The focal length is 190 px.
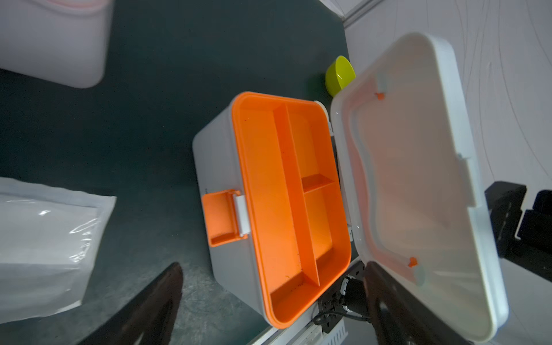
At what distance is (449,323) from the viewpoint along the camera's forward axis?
182 mm

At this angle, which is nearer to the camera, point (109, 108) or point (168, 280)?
point (168, 280)

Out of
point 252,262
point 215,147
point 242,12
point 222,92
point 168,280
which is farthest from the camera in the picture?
point 242,12

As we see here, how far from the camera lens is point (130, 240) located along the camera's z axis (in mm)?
215

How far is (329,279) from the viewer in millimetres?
235

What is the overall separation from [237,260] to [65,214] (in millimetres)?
170

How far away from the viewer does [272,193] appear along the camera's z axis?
22.3 cm

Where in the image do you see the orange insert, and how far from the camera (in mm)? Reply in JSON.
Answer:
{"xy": [268, 179], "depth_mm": 222}

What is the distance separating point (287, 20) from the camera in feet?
1.517

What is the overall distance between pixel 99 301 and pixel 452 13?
0.897m

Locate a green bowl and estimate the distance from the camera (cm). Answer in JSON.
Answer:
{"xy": [340, 74], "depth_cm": 54.2}

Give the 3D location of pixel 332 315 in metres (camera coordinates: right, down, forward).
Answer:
(0.120, 0.280, 0.390)

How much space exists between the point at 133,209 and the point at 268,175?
6.28 inches

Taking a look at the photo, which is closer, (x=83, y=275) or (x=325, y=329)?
(x=83, y=275)

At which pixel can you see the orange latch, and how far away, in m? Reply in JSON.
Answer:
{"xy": [221, 218], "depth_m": 0.175}

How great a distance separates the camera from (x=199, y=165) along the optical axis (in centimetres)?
25.2

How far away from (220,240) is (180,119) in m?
0.177

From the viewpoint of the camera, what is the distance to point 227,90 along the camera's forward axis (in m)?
0.325

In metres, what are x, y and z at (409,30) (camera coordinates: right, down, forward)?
(0.414, -0.390, 0.586)

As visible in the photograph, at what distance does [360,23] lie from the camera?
68.6 cm
